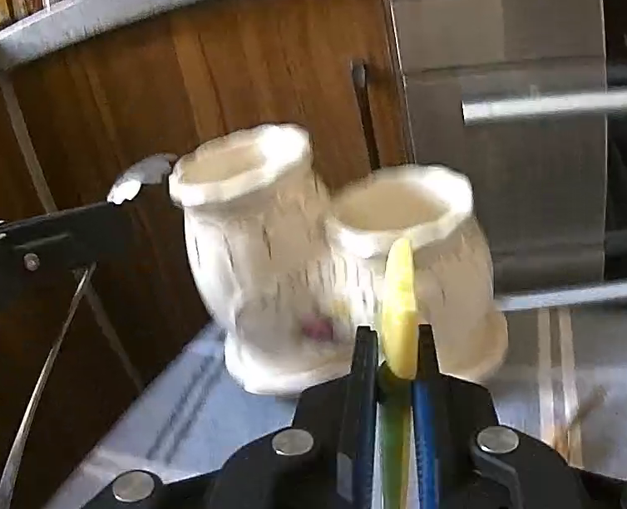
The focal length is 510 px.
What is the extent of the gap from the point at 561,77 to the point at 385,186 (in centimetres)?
26.0

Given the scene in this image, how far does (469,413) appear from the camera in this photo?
0.089m

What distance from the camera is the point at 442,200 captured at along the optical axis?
10.68 inches

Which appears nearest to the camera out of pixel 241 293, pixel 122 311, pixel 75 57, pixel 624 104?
pixel 241 293

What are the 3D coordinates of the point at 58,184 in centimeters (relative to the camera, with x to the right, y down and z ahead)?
(-33.7, -8.5, 60.9)

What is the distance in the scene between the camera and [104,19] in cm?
45.1

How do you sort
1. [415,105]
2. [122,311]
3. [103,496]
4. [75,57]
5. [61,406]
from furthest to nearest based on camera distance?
1. [122,311]
2. [61,406]
3. [75,57]
4. [415,105]
5. [103,496]

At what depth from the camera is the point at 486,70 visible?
43.5cm

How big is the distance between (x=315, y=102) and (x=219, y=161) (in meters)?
0.208

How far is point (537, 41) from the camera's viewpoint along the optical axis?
40.8 centimetres

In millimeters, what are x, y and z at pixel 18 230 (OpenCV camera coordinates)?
(-96, -6, 146)

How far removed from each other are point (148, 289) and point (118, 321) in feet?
0.330

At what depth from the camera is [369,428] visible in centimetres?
8.6

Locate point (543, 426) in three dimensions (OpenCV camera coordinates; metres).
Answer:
(0.126, 0.100, 0.256)

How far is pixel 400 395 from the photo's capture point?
105 millimetres

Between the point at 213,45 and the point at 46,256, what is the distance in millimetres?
389

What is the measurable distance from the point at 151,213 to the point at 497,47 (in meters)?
0.430

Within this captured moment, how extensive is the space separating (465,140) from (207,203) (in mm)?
311

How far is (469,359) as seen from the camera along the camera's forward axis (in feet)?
0.918

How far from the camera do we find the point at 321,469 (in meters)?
0.079

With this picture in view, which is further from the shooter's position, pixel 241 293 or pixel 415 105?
pixel 415 105

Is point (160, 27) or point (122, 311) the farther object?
point (122, 311)

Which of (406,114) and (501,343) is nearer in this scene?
(501,343)
